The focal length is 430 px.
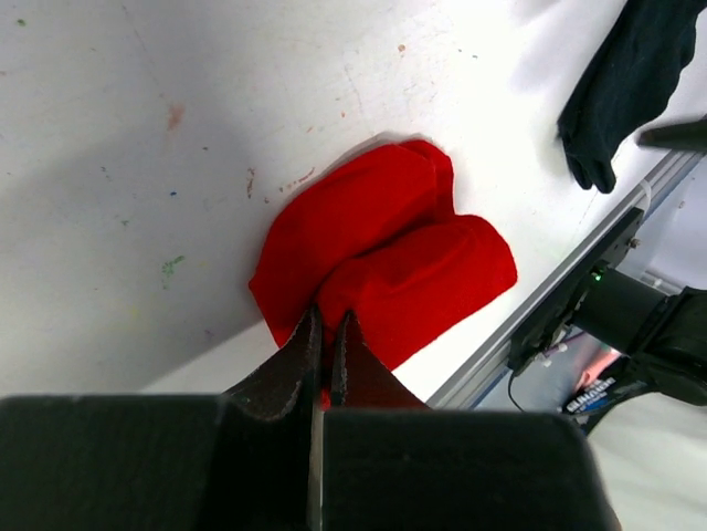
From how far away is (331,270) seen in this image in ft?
0.470

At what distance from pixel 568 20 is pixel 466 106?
0.068m

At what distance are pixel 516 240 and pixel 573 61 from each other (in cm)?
10.3

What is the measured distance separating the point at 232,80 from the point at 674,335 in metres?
0.363

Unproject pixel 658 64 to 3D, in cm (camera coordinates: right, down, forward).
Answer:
(18.0, -11.9, 25.0)

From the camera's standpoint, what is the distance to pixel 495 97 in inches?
7.00

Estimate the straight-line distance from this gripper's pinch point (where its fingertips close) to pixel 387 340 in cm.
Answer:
2.0

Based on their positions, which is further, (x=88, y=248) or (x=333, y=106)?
(x=333, y=106)

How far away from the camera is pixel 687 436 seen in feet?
2.547

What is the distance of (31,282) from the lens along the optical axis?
0.095 m

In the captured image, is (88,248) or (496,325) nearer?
(88,248)

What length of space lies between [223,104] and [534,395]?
0.554 metres

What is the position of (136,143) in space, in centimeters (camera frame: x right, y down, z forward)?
(-4.8, -2.8, 9.5)

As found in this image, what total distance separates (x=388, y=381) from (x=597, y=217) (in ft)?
1.124

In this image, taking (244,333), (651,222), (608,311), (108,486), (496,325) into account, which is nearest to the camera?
(108,486)

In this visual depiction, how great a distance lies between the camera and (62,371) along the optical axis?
0.360 feet

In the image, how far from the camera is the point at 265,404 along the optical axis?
0.072 m

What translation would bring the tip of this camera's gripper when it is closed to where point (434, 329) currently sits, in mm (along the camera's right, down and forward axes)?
(37, 5, 11)

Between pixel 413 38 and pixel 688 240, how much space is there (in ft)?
2.185

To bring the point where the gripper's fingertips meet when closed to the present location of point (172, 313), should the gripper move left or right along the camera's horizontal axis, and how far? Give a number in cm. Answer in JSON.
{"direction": "left", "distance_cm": 4.6}

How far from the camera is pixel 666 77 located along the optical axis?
10.14 inches

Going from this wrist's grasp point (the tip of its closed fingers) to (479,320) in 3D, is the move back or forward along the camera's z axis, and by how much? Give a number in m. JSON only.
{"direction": "forward", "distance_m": 0.145}

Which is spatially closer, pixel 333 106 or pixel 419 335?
pixel 333 106

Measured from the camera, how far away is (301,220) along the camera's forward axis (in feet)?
0.439

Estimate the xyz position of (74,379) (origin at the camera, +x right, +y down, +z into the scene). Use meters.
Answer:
(-0.073, 0.030, 0.113)

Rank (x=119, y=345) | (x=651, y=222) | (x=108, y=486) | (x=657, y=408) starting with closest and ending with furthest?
(x=108, y=486)
(x=119, y=345)
(x=651, y=222)
(x=657, y=408)

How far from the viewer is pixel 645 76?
0.251 meters
